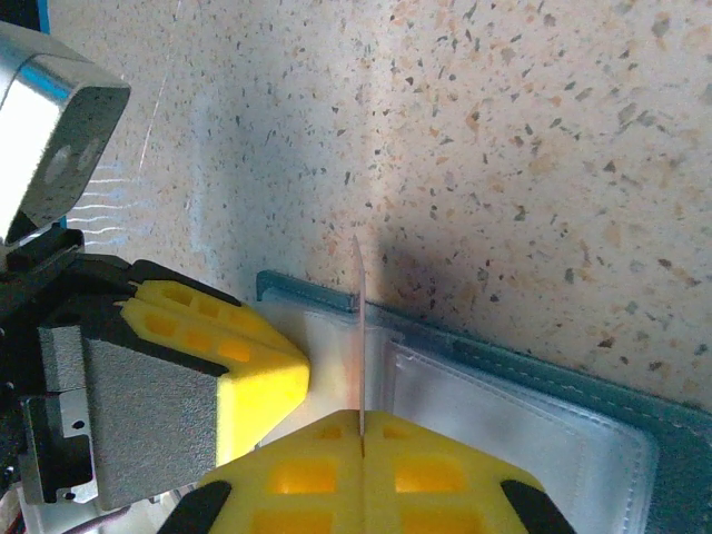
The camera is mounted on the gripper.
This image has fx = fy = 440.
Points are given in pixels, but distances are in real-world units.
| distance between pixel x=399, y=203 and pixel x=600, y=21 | 61 mm |
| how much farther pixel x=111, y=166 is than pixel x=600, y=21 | 249 mm |
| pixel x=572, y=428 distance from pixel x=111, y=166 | 352 mm |
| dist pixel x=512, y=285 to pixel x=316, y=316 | 71 mm |
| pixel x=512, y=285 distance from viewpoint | 102 mm |
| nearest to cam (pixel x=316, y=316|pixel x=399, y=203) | Pixel x=399, y=203 |
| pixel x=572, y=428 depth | 93 mm |
